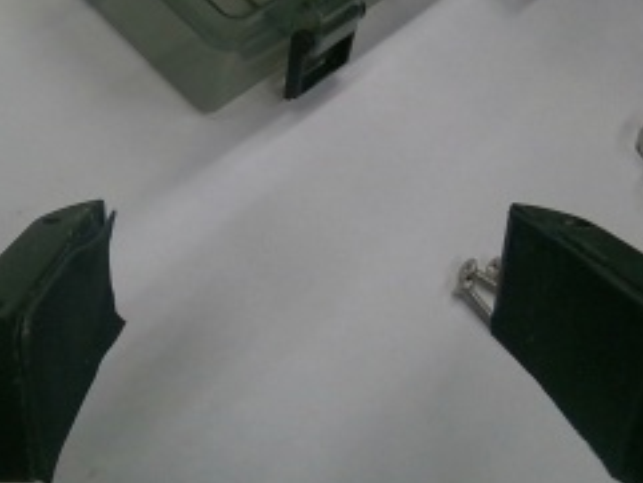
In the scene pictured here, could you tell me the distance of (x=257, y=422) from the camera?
14.0cm

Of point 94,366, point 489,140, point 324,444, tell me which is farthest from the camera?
point 489,140

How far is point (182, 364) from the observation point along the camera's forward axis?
140 mm

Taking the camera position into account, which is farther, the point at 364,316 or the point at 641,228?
the point at 641,228

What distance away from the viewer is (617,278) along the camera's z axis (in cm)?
7.2

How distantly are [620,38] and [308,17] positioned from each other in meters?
0.156

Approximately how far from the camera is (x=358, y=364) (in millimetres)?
155

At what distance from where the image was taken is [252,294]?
6.02 inches

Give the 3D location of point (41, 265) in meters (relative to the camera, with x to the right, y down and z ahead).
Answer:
(-0.037, 0.003, 0.073)

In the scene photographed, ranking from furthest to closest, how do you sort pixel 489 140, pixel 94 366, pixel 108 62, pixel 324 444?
pixel 489 140 > pixel 108 62 > pixel 324 444 > pixel 94 366

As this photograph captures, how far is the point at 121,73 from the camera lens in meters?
0.166

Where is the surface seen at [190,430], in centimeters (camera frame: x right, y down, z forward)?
(-3.1, 4.5, 13.4)

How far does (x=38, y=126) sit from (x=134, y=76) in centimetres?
3.3

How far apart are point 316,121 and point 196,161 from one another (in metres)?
0.042

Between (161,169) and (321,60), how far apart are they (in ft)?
0.190

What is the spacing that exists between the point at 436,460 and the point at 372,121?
0.335 feet

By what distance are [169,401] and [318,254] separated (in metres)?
0.057

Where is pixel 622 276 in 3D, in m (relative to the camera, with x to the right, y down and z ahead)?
(0.034, 0.004, 0.072)

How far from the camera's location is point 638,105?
23.4 centimetres

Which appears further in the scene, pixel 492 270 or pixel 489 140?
pixel 489 140

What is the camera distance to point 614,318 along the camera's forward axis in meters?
0.071

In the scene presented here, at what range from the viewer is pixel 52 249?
7.7 centimetres

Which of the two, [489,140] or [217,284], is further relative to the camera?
[489,140]
